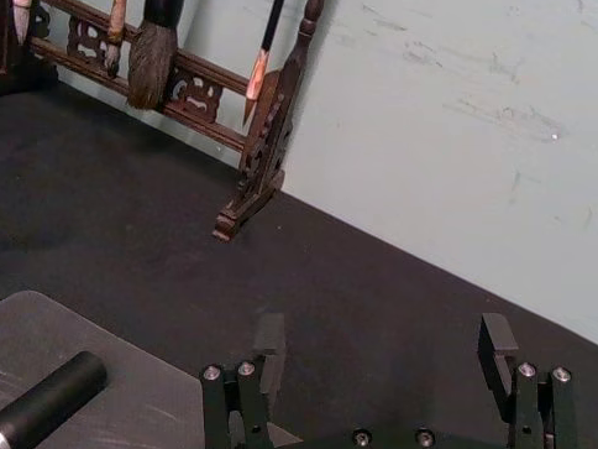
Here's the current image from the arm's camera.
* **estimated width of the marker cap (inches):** 0.8
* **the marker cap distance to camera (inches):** 8.1
